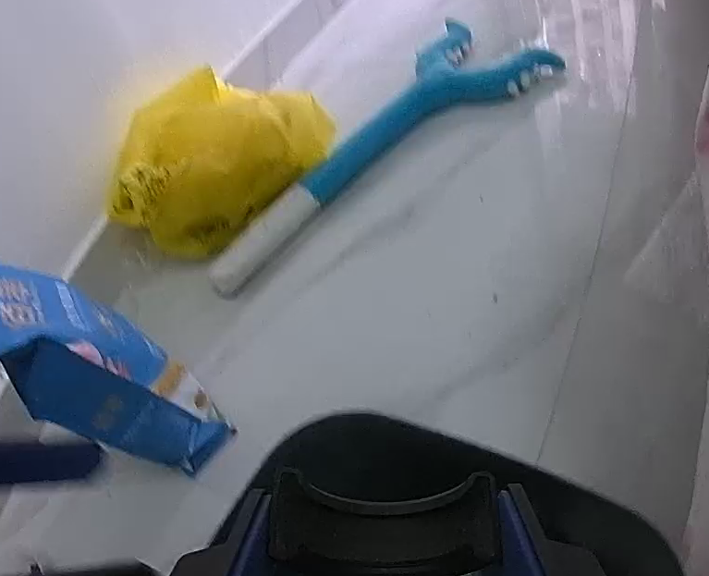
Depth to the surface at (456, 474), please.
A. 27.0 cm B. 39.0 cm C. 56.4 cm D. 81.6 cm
A
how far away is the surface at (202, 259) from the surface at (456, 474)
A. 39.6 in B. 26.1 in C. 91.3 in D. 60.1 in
B
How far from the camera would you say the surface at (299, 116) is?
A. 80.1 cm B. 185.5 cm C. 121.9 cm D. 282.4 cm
A
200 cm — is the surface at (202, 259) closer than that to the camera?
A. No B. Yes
B
